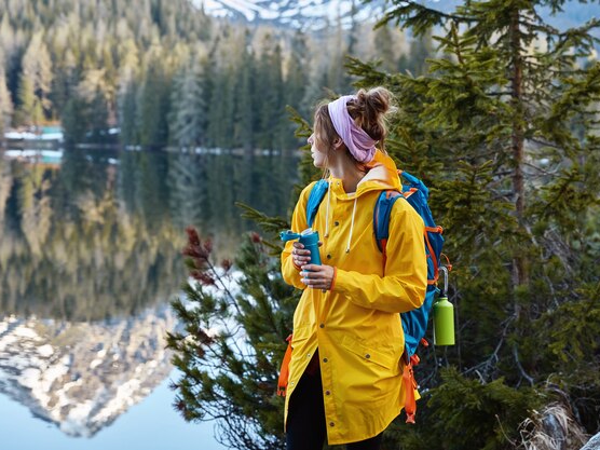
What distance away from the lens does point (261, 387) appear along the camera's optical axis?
5.43 metres

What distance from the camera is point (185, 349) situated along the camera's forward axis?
5.88 metres

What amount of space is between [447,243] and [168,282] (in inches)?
435

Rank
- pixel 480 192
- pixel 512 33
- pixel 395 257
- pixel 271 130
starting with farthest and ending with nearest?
pixel 271 130
pixel 512 33
pixel 480 192
pixel 395 257

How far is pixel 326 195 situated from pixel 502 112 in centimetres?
238

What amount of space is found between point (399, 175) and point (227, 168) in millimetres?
48718

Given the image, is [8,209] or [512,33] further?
[8,209]

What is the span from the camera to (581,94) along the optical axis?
15.0 ft

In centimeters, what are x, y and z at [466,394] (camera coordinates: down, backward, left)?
(89, -431, -88)

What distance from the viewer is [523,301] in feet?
16.1

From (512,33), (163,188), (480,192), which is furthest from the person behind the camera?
(163,188)

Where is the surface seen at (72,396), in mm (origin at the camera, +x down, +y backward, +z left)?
(1779, -8509, 2355)

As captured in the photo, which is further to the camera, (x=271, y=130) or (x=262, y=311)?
(x=271, y=130)

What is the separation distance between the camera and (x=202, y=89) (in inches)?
3139

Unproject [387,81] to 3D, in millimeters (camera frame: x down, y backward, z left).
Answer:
(-888, -5068, -544)

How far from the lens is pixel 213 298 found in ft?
19.5

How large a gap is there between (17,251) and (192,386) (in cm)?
1355

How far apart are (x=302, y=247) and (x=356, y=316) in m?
0.30

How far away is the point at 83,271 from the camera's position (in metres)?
16.1

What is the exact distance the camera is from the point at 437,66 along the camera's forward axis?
436 cm

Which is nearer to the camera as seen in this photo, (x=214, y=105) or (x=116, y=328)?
(x=116, y=328)

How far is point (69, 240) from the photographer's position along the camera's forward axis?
66.2ft

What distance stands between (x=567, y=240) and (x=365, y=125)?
3.61m
